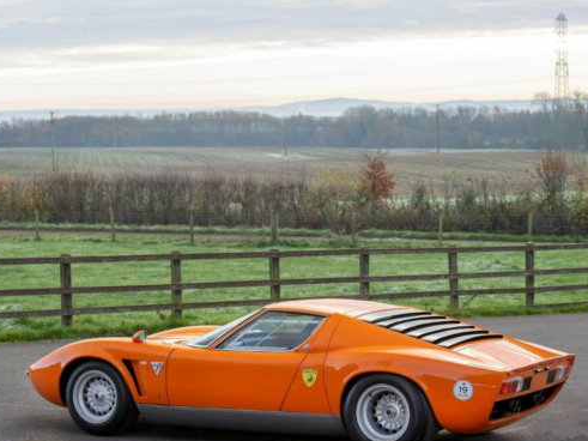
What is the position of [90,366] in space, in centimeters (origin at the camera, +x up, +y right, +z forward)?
(-119, -167, 771)

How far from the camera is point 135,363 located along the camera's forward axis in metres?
7.55

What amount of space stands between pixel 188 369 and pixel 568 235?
30.1 metres

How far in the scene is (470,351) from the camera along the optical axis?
6.92 meters

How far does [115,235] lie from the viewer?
40313mm

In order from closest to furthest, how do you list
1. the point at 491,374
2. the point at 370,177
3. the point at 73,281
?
1. the point at 491,374
2. the point at 73,281
3. the point at 370,177

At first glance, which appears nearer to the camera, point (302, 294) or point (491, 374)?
point (491, 374)

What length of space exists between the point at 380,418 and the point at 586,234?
1180 inches

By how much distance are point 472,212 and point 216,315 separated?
24139mm

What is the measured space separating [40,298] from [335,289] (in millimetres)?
6521

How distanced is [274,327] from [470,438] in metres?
1.81

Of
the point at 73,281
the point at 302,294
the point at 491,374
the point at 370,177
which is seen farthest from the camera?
the point at 370,177

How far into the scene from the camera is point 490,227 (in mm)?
38436

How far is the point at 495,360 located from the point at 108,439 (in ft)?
10.2

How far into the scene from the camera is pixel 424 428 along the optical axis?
654cm

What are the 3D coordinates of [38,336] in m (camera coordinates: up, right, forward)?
(-1.65, -3.64, 13.45)

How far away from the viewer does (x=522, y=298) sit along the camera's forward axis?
2058 cm

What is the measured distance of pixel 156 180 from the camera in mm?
48220

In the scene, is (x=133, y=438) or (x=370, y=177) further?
(x=370, y=177)

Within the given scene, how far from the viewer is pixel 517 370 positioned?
6.64 meters

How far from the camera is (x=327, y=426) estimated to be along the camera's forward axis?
6896 millimetres

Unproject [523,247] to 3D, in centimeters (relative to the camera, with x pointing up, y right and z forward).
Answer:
(-47, 403, 1639)
